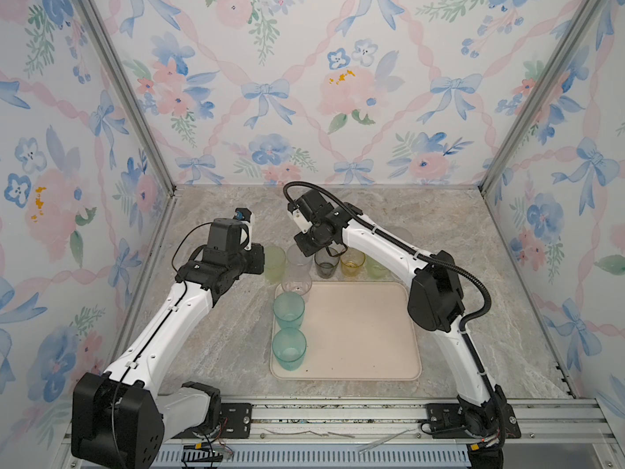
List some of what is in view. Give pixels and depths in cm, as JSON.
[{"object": "clear textured tumbler", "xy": [299, 281], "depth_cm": 95.6}, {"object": "beige plastic tray", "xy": [366, 332], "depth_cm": 89.0}]
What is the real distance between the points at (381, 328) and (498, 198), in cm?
71.1
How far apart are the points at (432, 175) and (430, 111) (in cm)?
28.3
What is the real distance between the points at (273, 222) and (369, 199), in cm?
36.7
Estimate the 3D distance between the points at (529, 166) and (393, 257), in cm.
74.7
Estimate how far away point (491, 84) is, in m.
0.984
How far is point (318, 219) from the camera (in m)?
0.749
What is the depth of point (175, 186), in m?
1.277
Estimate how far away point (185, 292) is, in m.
0.534
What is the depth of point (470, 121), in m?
1.083
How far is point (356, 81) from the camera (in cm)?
97.9
